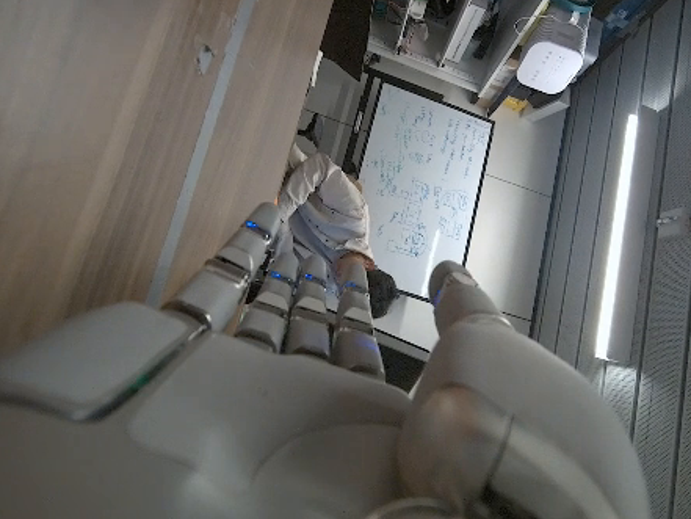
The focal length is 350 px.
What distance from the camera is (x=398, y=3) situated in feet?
7.104

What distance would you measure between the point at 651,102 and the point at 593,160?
409mm

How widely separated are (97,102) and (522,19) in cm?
230.5

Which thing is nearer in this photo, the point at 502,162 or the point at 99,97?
the point at 99,97

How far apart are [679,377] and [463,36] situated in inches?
81.62

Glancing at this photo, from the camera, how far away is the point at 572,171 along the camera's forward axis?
2.268 metres

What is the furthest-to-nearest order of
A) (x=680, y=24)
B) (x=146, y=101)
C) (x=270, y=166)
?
(x=680, y=24) → (x=270, y=166) → (x=146, y=101)

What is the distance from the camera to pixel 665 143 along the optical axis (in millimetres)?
1569

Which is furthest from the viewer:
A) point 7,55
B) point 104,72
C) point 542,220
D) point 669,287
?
point 542,220

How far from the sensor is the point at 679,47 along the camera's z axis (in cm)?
163.8

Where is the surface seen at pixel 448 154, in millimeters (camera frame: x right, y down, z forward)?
(649, -596, 2112)

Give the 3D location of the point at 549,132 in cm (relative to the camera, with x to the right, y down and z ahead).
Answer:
(157.1, -89.7, 254.9)

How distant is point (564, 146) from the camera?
2464mm

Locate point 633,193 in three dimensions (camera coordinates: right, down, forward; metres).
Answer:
(1.426, -0.299, 1.586)

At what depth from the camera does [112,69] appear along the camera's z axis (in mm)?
162

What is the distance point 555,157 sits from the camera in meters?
2.504

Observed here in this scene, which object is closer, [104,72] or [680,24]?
[104,72]

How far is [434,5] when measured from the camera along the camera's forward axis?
218.7 centimetres

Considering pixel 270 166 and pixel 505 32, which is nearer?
pixel 270 166

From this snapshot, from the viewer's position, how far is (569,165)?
2323 mm

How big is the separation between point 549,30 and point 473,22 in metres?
0.469

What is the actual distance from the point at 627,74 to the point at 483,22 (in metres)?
0.932

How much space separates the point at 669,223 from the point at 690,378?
0.627 m
